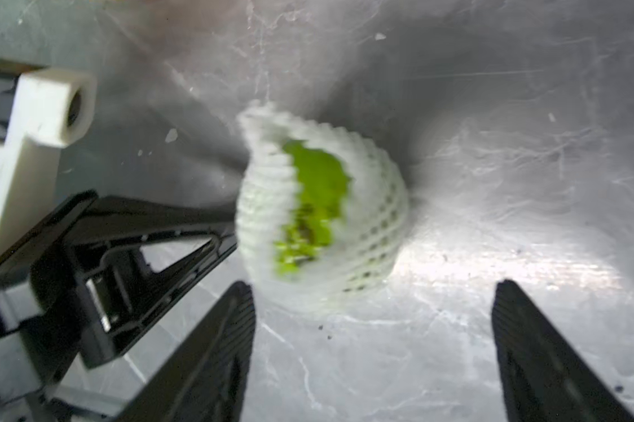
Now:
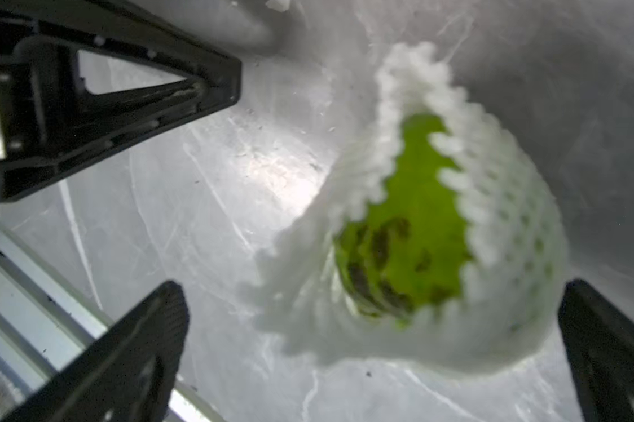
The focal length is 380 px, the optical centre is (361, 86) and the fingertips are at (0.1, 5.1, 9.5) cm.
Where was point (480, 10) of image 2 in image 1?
[268, 63]
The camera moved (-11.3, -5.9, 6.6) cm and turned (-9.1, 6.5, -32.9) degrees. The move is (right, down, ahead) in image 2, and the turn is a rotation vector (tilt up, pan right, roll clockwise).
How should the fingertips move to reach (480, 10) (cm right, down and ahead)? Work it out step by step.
In image 1: (268, 63)
Lens distortion: small
Corrected for the turn = (268, 63) rotated by (9.1, -6.5, 32.9) degrees = (266, -60)
Parallax in x = 266 - 480 = -214 px
Pixels from centre = 266 - 361 = -95 px
Depth = (focal length * move right - pixels from centre * move ahead) / parallax = (380 * (-11.3) - (-95) * 6.6) / (-214) = (-4294 - (-627)) / (-214) = -3667 / (-214) = 17.1 cm
Right of the camera ~ 5.4 cm
Down from the camera ~ -3.2 cm
Offset = (right, down, depth) - fingertips = (5.4, -3.2, 17.1) - (0.1, 5.1, 9.5) = (5.3, -8.3, 7.6) cm
Between the fingers? no
